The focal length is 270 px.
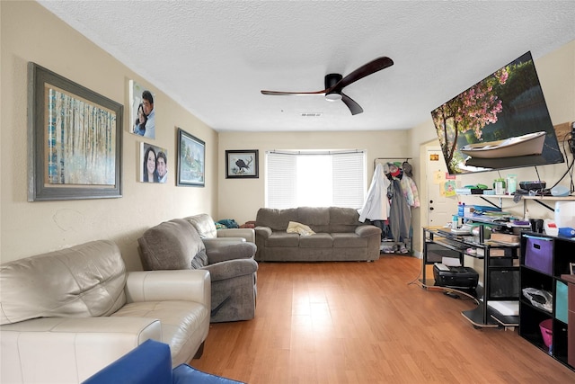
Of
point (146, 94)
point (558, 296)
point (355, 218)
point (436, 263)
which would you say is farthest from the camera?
point (355, 218)

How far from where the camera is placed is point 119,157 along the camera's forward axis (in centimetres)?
240

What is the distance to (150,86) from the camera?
117 inches

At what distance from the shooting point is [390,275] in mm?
3996

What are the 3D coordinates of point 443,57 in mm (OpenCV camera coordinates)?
(1396, -1207, 2420)

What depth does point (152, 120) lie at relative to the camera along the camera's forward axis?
2.97 meters

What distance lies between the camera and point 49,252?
173cm

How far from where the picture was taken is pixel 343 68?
2605 millimetres

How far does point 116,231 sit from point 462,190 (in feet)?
12.2

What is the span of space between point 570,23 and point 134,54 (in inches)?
134

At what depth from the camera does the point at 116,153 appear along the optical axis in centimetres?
237

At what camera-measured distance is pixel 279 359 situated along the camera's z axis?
2008 mm

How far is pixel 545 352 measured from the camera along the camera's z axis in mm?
2049

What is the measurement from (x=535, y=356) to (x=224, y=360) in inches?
91.8

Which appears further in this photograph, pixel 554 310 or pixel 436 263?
pixel 436 263

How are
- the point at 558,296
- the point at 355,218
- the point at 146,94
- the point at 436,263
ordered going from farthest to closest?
1. the point at 355,218
2. the point at 436,263
3. the point at 146,94
4. the point at 558,296

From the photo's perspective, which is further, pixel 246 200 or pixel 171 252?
pixel 246 200

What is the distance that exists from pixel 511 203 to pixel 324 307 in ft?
7.30

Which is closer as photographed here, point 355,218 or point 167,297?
point 167,297

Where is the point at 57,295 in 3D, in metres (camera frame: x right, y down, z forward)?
(-1.23, 0.55, 1.44)

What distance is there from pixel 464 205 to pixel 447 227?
13.0 inches

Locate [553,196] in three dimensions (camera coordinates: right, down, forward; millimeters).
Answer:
(2112, 36, 2143)

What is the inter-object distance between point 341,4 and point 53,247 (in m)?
2.45
